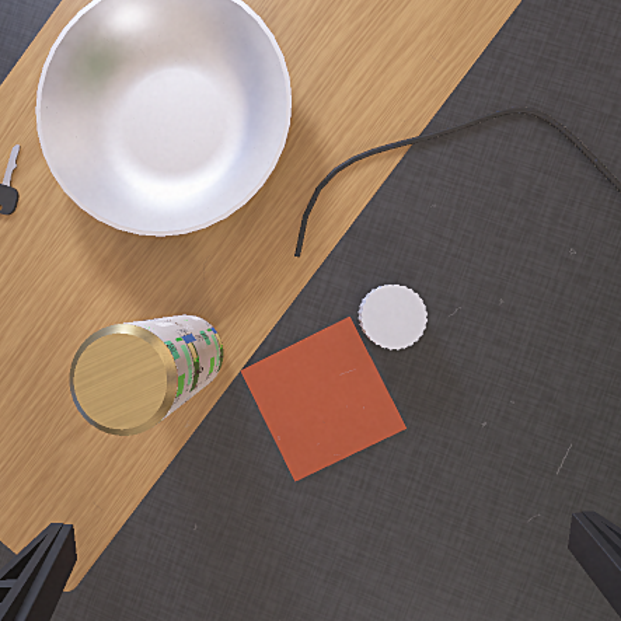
Is the robot's tool lined up with the cap, allowing 5 centimetres of error?
Answer: No.
Do you know how far the fingertips are from the key? No need to be exact. Answer in a sentence.
Answer: The distance from the fingertips to the key is 38 centimetres.
Camera-to-cap range? No need to be exact. Answer in a sentence.
Answer: The cap sits 36 centimetres from the camera.
